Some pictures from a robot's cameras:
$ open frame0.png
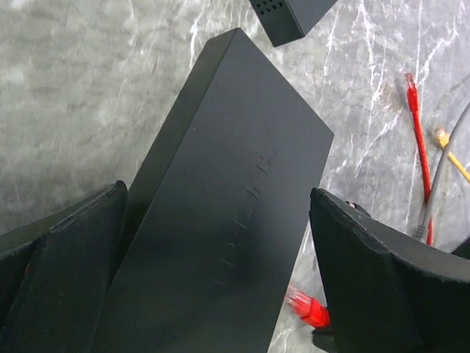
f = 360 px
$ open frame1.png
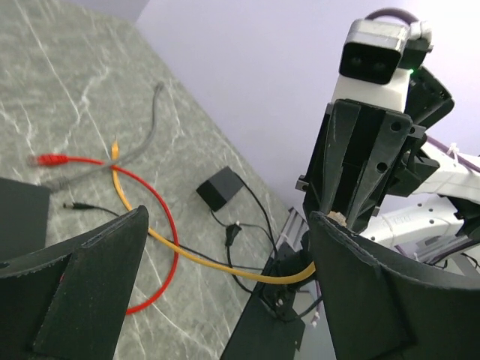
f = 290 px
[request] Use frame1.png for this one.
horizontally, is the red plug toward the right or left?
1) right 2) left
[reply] 2) left
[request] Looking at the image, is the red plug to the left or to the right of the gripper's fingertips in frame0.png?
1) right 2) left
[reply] 1) right
